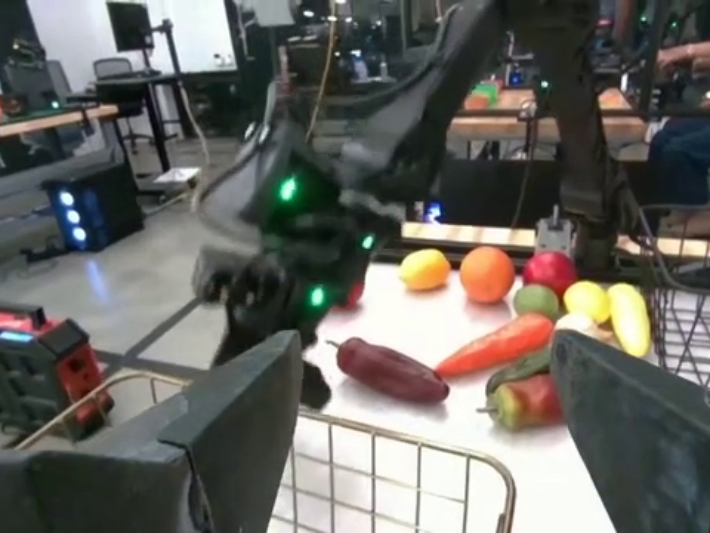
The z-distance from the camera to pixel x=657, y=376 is 0.08 metres.
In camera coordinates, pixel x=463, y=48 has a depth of 0.39 metres.
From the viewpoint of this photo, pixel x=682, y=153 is 2.00 metres away.
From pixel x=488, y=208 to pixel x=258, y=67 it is 3.63 metres.
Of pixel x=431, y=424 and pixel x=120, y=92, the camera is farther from pixel x=120, y=92.
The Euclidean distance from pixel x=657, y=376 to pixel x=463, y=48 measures 0.38 metres.
